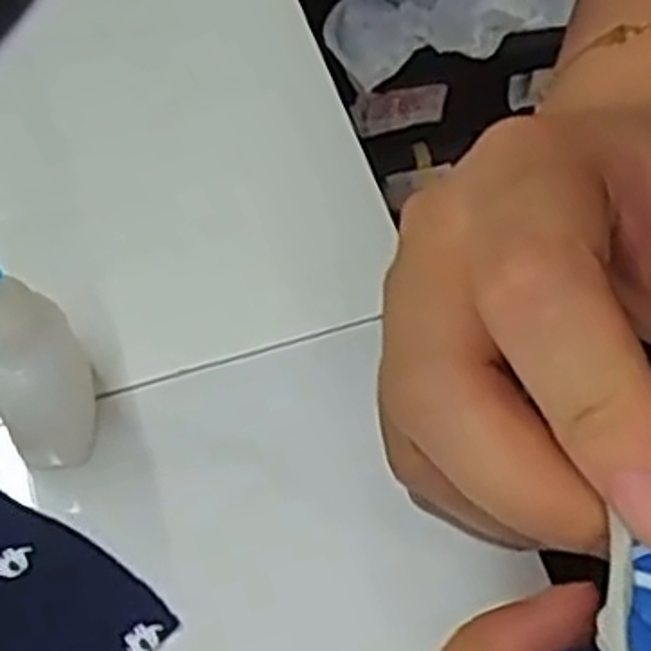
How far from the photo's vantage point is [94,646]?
0.900 feet

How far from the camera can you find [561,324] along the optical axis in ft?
0.50

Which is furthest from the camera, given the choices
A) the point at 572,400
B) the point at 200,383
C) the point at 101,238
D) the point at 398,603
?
the point at 101,238

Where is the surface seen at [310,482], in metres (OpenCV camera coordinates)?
(-0.004, 0.042, 0.299)

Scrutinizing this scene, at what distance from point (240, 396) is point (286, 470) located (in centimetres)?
2.5

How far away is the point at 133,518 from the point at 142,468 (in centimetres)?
1.4

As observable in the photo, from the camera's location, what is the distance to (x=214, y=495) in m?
0.30

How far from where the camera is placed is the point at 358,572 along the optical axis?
28.7 cm

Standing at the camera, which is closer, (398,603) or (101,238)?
(398,603)

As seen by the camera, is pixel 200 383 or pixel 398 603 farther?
pixel 200 383

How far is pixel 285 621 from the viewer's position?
28.1cm

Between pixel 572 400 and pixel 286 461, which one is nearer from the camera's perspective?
pixel 572 400

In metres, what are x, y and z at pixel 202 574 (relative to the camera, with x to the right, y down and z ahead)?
(-0.031, 0.063, 0.286)

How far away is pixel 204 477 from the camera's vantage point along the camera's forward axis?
0.982ft

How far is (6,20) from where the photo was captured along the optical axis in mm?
363

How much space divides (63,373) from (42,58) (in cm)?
14.4

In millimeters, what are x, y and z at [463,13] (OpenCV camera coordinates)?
(111, -252, 895)

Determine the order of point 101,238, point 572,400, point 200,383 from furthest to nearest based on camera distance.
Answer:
point 101,238 → point 200,383 → point 572,400

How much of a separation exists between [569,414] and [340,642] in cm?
14.3

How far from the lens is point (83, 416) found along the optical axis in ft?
0.94

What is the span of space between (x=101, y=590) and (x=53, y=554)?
0.02 meters

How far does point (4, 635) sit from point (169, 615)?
0.04 m

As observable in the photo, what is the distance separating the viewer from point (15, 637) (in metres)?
0.28
